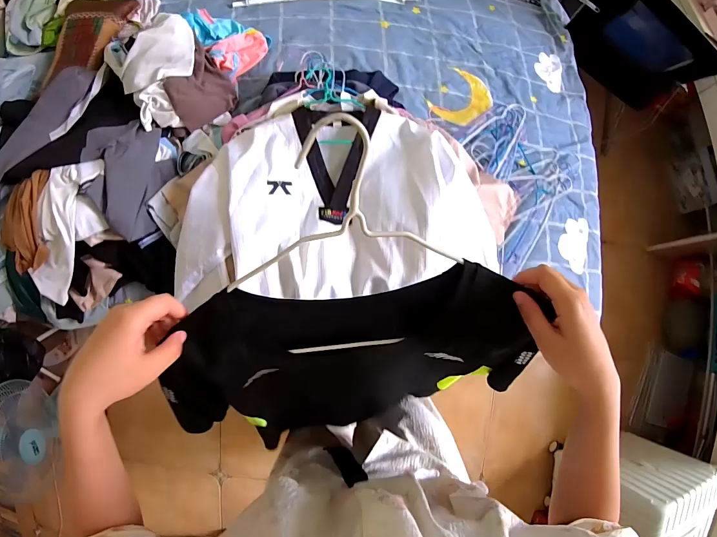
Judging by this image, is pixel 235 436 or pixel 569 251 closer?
pixel 569 251

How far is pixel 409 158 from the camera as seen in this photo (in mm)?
841

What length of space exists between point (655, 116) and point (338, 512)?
6.064ft

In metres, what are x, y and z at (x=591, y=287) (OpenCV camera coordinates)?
(0.668, 0.037, 0.993)

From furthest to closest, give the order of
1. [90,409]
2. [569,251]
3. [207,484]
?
[207,484] > [569,251] > [90,409]

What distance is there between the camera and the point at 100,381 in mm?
271

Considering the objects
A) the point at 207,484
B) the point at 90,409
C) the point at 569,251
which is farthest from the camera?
the point at 207,484

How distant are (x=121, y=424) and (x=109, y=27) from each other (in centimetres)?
141.9

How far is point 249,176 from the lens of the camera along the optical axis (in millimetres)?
791

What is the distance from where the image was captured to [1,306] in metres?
0.784

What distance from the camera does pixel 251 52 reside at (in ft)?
3.093

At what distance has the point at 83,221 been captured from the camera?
745 mm

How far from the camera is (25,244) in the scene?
70.0cm

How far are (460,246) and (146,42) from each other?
894 millimetres

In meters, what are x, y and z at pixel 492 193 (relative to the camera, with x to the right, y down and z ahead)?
(0.324, -0.183, 0.911)

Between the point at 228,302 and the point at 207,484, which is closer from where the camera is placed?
the point at 228,302

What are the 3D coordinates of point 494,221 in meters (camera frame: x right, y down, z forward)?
(0.322, -0.116, 0.901)

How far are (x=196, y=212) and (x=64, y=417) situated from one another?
0.583 meters

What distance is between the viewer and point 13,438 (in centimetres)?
81.5

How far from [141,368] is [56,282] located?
28.40 inches

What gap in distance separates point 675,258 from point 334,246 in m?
1.815

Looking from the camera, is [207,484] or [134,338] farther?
[207,484]

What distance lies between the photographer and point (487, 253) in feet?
2.865
